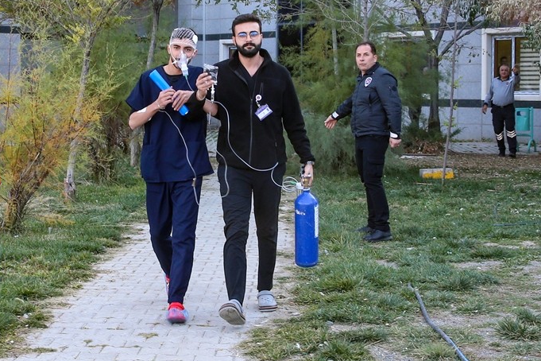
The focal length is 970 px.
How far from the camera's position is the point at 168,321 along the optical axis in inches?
249

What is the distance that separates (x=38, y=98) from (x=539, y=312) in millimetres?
5322

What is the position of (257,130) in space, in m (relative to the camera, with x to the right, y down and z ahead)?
(-0.08, -0.33, 6.41)

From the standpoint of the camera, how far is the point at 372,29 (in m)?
16.1

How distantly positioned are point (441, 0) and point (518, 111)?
703 cm

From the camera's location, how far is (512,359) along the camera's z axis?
17.8ft

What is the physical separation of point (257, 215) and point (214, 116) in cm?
74

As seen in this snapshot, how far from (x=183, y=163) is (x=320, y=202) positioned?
6229mm

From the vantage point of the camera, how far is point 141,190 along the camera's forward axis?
44.1 feet

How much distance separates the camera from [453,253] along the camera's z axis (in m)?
8.83

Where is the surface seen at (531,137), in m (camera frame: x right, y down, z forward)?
(5.69, -0.94, 21.33)

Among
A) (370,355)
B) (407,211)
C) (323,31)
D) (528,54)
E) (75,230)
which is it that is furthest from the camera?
(528,54)

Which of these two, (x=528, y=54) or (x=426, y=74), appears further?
(x=528, y=54)

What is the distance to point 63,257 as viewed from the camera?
830cm

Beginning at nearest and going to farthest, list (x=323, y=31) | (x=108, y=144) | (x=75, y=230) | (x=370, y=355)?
(x=370, y=355)
(x=75, y=230)
(x=108, y=144)
(x=323, y=31)

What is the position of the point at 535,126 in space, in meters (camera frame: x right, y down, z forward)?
(6.21, -1.27, 22.95)

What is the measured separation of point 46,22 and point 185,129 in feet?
19.4

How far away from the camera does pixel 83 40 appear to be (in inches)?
474

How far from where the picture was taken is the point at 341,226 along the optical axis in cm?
1015

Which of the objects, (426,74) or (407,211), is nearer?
(407,211)

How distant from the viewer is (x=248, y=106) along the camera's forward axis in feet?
21.0

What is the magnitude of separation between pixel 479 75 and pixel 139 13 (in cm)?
885

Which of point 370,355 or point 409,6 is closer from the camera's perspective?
point 370,355
